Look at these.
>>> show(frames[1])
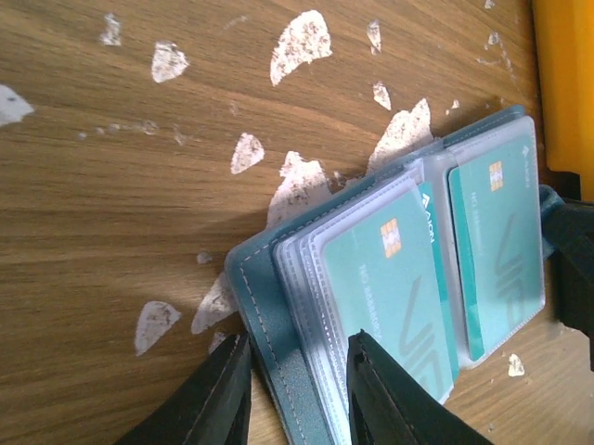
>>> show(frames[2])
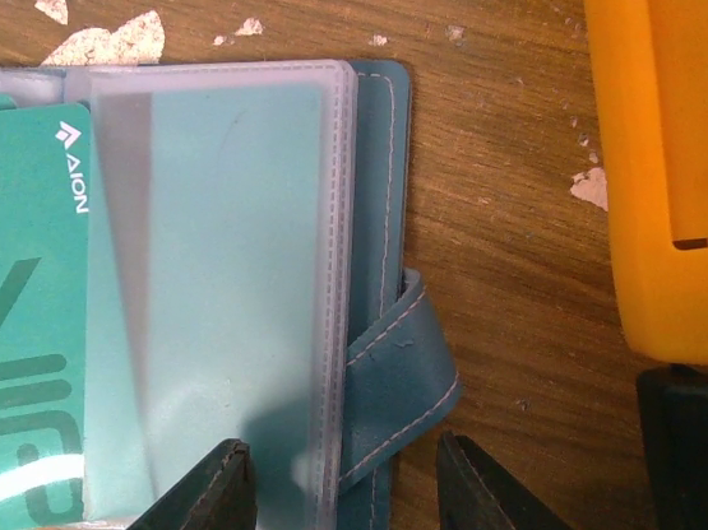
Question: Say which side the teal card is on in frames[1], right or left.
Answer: Right

